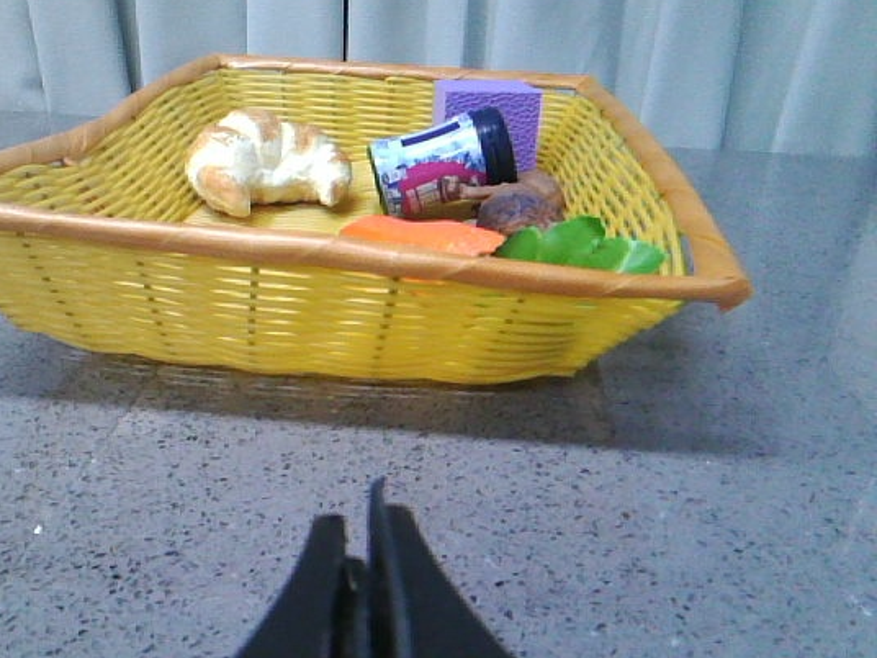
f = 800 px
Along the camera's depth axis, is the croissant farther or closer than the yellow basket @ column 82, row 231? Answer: farther
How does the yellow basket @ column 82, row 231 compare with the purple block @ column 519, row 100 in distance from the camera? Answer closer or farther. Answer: closer
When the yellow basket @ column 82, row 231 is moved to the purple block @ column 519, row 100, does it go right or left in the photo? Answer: right
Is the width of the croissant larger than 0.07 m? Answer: no
